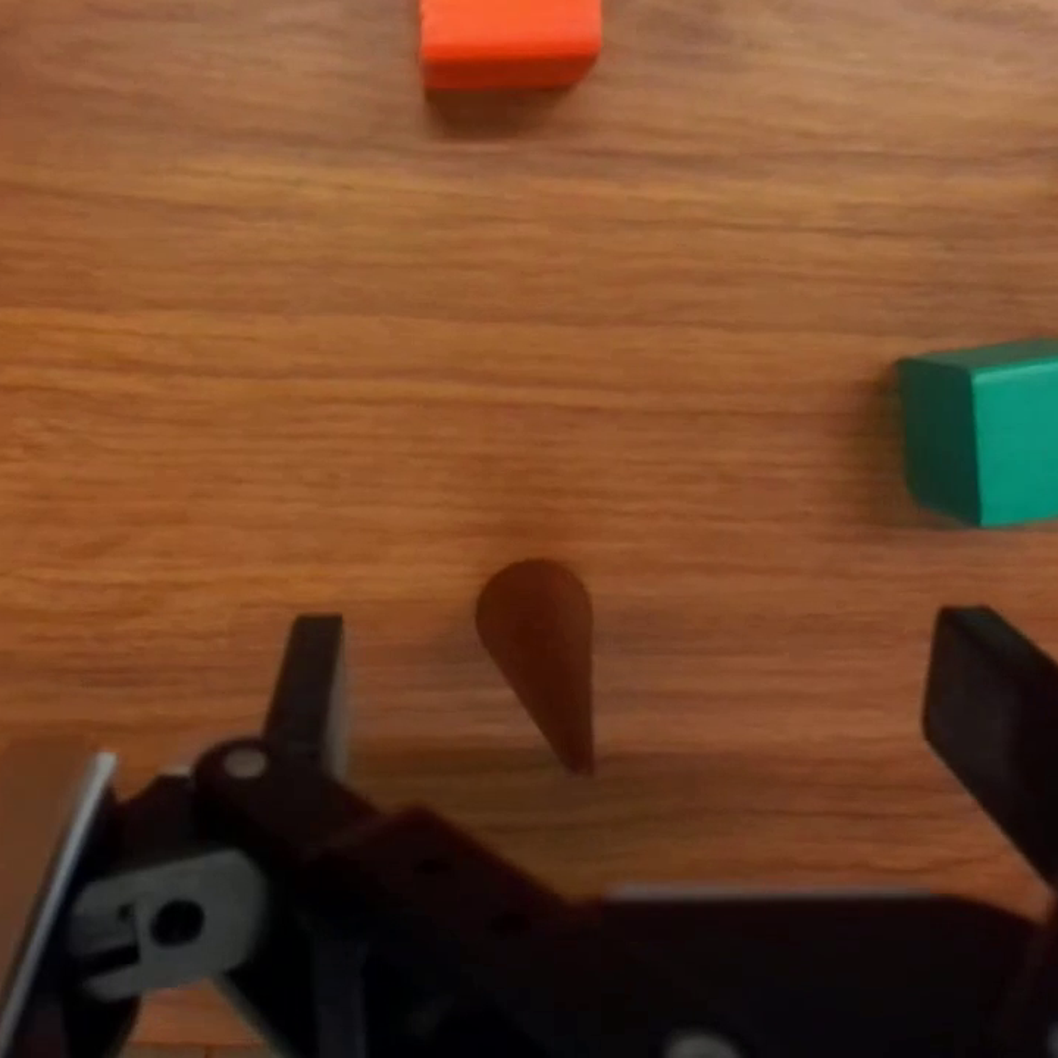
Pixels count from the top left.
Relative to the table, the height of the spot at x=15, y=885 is 13.7 cm.
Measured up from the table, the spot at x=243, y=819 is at 12.4 cm.
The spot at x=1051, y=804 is 10.4 cm above the table.
